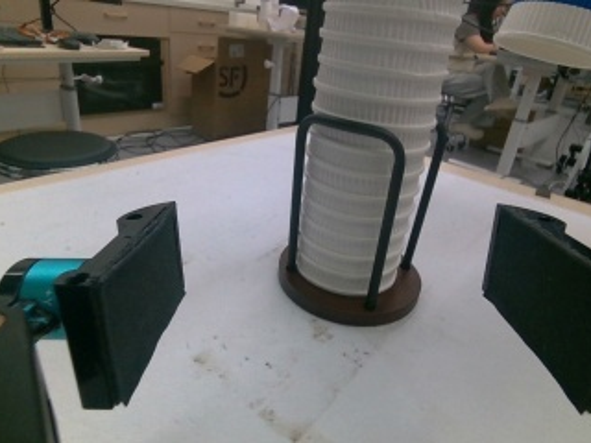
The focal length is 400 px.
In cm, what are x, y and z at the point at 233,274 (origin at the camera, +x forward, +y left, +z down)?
(30.3, 4.7, 4.0)

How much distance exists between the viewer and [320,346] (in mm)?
245

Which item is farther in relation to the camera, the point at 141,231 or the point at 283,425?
the point at 283,425

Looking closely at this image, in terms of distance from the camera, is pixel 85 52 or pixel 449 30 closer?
pixel 449 30

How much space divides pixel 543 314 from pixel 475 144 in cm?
358.1

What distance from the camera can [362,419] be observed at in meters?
0.202

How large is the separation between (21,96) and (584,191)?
2330mm

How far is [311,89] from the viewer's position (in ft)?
4.900

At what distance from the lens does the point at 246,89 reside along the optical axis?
2.655 metres

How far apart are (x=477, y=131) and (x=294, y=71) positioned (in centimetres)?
161.8

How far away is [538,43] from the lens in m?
0.263

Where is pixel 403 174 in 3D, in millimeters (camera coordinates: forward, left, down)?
(222, -60, -26)

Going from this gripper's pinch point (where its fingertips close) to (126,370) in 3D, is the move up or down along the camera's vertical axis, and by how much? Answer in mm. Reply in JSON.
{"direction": "down", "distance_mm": 20}

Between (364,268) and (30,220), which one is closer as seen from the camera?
(364,268)

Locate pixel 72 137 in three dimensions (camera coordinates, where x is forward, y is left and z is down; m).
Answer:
(1.206, 0.671, -0.254)

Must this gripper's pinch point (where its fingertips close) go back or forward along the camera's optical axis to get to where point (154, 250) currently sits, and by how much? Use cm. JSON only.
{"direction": "back", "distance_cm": 2.8}

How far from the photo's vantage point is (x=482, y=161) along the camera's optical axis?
297.5 cm

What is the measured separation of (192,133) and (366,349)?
9.103 feet

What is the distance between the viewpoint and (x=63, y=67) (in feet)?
5.571

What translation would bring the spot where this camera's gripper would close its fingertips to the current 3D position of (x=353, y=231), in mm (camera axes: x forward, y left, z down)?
(138, -26, -1)

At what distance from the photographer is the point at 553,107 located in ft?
9.463

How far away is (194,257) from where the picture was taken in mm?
318

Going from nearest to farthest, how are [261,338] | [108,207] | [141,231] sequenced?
[141,231] < [261,338] < [108,207]

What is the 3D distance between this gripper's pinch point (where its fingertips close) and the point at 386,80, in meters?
0.133

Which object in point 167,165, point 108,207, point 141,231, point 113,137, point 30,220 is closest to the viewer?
point 141,231

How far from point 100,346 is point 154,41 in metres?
2.912

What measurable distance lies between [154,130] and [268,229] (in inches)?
105.23
